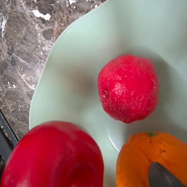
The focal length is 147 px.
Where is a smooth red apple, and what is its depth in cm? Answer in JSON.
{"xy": [53, 166], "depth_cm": 6.6}
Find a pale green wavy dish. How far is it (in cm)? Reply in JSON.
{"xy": [153, 19], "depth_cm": 12.3}
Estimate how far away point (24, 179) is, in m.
0.06
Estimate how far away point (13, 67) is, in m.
0.22
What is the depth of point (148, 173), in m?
0.10
